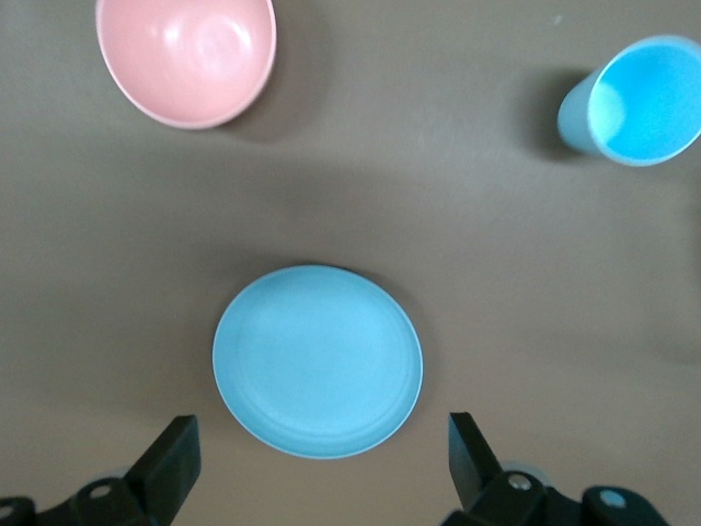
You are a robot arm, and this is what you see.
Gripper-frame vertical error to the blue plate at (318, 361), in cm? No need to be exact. 7 centimetres down
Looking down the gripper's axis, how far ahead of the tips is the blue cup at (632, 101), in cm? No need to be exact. about 19 centimetres
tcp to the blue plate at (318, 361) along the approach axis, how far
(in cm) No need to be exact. about 25 centimetres
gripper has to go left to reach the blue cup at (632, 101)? no
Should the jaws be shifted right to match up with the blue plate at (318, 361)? no
